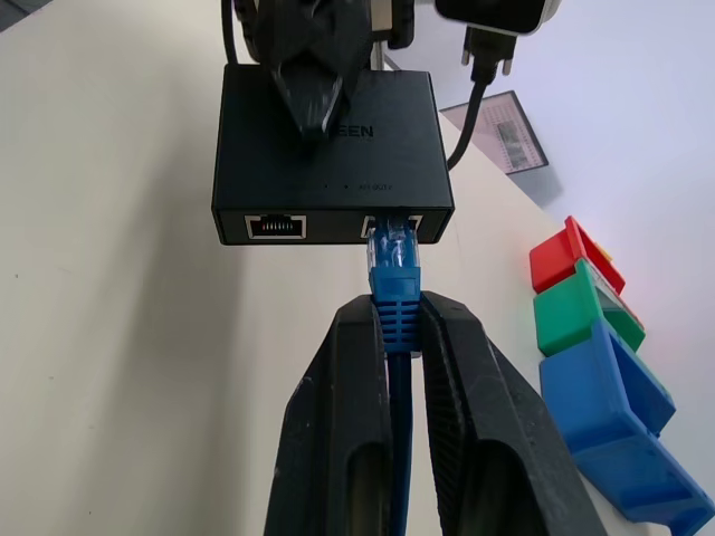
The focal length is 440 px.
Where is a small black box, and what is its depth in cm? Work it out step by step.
Position in the image: (284, 190)
Endpoints: (217, 154), (444, 154)
Size in the image = 444 - 217 = 227 px
Actual size ≈ 6.1 cm
Depth = focal length × actual size / size in the image = 440 × 6.1 / 227 = 11.8 cm
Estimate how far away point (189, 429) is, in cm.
18.2
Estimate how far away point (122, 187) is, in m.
0.221
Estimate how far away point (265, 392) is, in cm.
21.7
